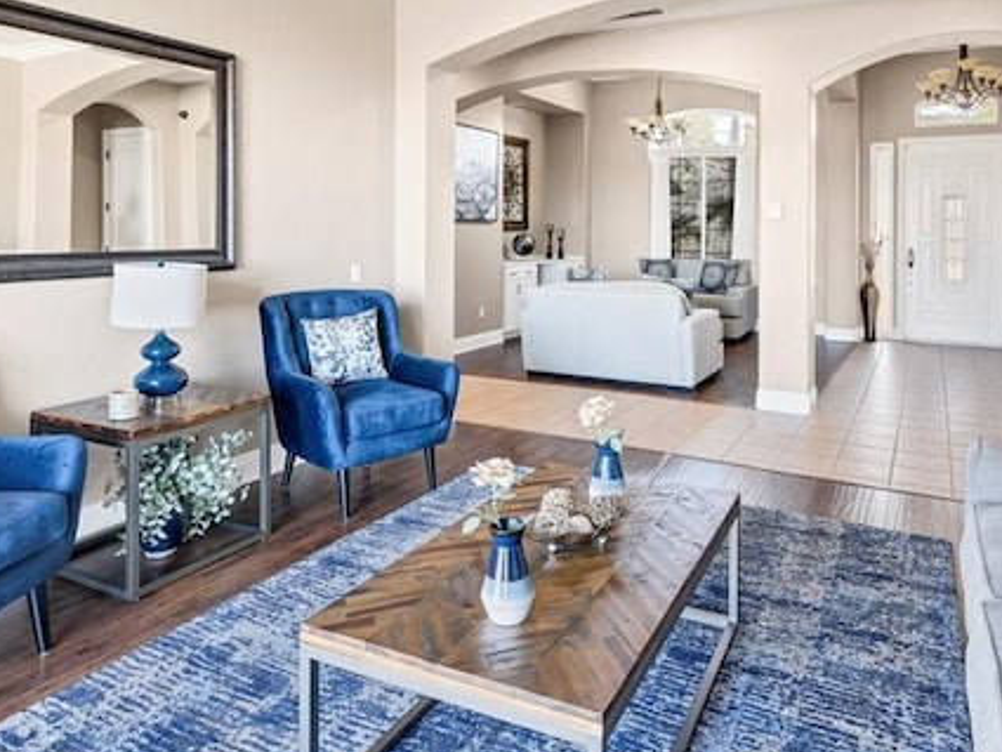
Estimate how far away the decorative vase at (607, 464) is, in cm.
241.8
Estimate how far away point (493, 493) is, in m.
1.941
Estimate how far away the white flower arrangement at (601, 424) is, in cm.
242.4
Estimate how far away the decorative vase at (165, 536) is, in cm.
305.1
